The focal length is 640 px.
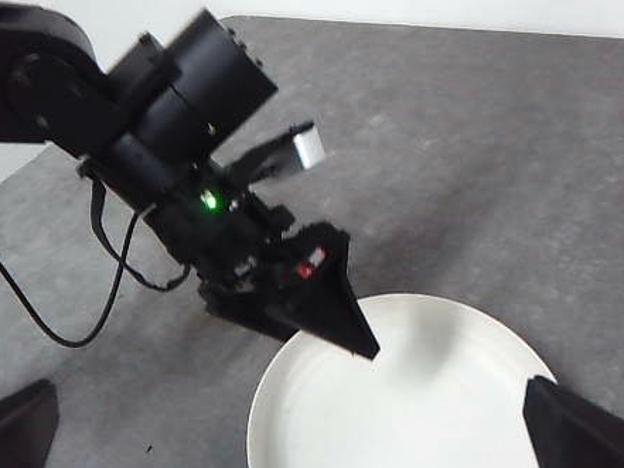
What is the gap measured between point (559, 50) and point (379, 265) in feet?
1.179

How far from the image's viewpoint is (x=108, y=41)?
1.243 m

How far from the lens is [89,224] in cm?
72.0

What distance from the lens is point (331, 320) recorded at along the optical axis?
0.377 meters

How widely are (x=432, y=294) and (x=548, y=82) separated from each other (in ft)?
1.018

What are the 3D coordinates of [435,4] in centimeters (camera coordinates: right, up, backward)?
(15.7, 29.3, -82.9)

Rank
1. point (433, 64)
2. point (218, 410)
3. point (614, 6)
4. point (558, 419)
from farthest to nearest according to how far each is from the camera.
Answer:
1. point (433, 64)
2. point (614, 6)
3. point (218, 410)
4. point (558, 419)

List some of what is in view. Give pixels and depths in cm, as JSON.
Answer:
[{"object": "white plate", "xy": [405, 460], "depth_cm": 41.8}, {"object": "desk", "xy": [534, 149], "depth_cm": 62.1}]

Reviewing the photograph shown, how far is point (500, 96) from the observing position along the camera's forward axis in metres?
0.695

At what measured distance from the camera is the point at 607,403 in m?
0.422

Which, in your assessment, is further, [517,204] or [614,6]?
[614,6]

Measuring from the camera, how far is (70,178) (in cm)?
80.7

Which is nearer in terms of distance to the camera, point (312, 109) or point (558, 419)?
point (558, 419)

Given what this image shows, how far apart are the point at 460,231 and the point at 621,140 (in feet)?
0.579

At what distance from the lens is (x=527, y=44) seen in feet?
2.484

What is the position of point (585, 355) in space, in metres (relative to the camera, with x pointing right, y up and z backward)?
(0.189, -0.085, -0.451)

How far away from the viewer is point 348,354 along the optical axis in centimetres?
48.4

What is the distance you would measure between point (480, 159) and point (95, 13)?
2.935 feet
